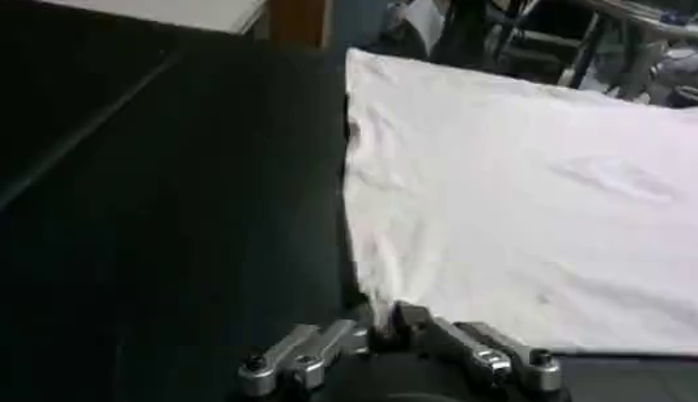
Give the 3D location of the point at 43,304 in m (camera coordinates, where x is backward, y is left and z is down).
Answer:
(-0.217, 0.151, 0.051)

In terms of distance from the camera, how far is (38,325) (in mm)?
207

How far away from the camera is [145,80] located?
1.456 ft

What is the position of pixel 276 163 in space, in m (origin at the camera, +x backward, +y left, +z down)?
(-0.355, 0.058, -0.031)

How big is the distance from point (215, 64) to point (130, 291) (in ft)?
1.13

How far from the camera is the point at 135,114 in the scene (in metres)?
0.38

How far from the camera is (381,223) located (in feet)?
0.94

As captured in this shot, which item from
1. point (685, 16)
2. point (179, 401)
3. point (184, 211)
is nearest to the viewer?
point (179, 401)

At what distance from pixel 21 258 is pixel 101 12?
478 mm

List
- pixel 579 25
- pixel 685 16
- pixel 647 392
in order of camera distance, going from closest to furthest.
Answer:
1. pixel 647 392
2. pixel 685 16
3. pixel 579 25

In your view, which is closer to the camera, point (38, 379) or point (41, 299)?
point (38, 379)

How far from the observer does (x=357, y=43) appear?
357.3 centimetres

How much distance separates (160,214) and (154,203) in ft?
0.04

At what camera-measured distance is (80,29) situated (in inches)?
20.92

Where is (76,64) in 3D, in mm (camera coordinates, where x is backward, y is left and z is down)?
(-447, 275, -137)

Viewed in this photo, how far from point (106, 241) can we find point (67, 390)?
3.70 inches

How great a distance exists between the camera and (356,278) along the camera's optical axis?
0.25 meters

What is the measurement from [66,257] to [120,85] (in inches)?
9.39

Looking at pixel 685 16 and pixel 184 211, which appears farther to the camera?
pixel 685 16

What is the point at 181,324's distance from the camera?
0.718ft

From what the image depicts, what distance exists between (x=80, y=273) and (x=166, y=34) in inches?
16.49

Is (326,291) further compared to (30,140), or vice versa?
(30,140)

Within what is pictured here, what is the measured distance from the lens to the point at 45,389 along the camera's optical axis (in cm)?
18.4
